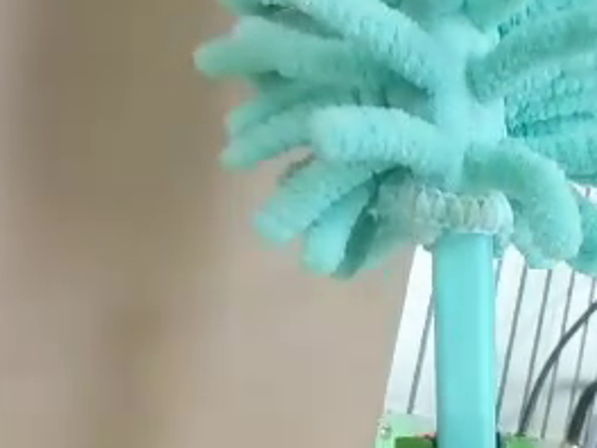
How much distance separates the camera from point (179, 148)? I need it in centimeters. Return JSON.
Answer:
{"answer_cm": 32.9}
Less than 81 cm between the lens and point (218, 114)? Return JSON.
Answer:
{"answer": true}
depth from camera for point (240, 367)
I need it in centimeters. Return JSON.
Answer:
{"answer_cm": 34.1}
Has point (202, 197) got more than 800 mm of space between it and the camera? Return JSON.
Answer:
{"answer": false}
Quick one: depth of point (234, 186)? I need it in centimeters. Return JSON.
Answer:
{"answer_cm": 34.2}
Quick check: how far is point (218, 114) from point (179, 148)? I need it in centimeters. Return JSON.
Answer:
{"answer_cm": 2.3}
